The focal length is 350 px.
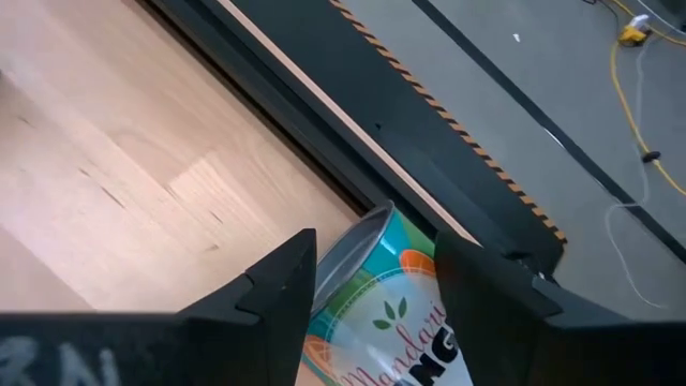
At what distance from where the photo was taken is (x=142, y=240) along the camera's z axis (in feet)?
0.445

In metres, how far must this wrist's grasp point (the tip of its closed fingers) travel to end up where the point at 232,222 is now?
0.070

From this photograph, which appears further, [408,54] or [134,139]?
[408,54]

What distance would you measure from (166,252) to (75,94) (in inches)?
2.99

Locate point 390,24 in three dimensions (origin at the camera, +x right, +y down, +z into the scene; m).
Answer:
(0.187, -0.693, 1.416)

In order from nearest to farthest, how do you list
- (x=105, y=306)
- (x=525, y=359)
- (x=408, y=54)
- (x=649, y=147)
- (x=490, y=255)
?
(x=525, y=359) < (x=490, y=255) < (x=105, y=306) < (x=408, y=54) < (x=649, y=147)

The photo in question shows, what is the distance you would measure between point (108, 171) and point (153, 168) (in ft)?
0.053

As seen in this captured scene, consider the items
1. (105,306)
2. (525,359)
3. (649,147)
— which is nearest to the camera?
(525,359)

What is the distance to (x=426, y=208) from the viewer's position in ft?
0.516

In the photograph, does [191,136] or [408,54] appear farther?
[408,54]

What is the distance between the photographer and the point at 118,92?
5.83 inches

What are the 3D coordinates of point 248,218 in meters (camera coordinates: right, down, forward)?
(-0.042, 0.010, 0.151)

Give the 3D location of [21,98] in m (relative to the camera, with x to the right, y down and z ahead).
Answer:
(-0.127, -0.038, 0.136)

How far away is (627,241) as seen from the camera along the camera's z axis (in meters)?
1.473

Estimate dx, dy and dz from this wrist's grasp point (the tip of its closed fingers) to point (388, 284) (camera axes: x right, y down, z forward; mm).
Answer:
(2, 8, -5)

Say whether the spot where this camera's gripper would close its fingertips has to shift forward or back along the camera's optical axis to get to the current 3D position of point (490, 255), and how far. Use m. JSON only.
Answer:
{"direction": "back", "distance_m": 0.023}

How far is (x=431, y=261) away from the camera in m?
0.112

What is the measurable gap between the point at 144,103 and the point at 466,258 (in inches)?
5.68

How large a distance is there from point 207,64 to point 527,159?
150.3cm

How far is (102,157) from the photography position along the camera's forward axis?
13.9cm

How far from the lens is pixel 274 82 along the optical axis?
15.3cm

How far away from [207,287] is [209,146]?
61 millimetres

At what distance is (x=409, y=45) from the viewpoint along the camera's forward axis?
4.633 ft

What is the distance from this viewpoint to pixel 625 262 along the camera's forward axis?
143.7cm

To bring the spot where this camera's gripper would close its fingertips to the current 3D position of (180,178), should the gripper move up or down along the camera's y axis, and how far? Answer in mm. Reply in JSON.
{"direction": "up", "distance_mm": 25}

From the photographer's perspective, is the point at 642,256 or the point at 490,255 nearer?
the point at 490,255

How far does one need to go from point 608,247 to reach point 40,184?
5.850 feet
